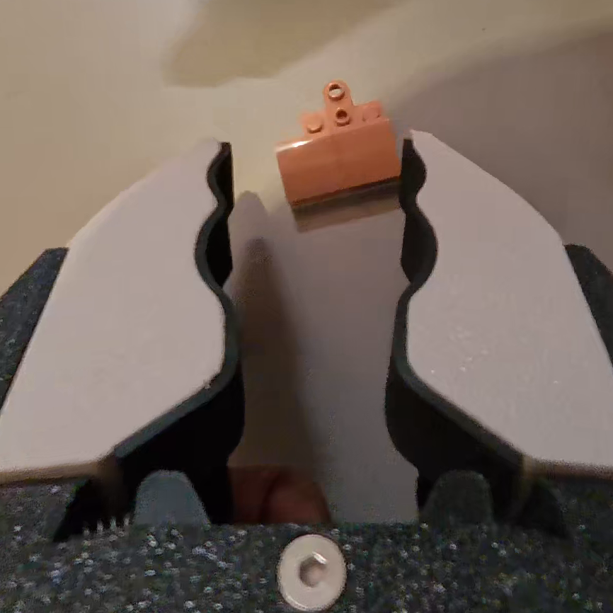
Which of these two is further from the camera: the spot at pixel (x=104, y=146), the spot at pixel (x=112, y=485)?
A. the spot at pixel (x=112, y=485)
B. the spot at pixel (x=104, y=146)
B. the spot at pixel (x=104, y=146)

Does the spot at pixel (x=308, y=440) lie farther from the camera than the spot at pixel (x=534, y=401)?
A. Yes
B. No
A. Yes

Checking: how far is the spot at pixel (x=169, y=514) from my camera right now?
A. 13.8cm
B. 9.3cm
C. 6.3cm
C. 6.3cm

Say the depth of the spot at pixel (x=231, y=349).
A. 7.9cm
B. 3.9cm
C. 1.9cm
A. 7.9cm

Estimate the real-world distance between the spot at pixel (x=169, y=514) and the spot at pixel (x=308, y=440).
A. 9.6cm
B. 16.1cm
A. 9.6cm

